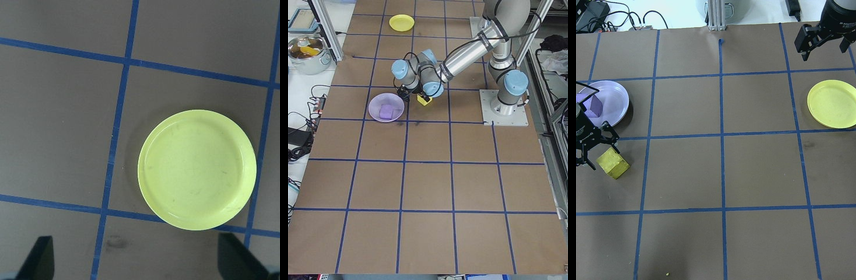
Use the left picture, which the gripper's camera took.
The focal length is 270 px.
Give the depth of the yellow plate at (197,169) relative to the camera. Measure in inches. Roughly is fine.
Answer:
The depth is 17 inches.
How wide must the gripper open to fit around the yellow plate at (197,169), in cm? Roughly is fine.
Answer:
Close to 19 centimetres.
